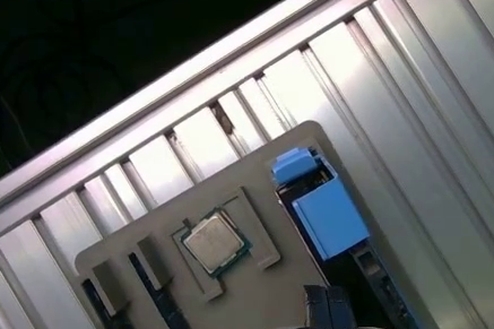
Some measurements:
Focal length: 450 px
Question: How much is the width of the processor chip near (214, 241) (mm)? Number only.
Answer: 34

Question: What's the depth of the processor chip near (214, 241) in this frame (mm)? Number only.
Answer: 310

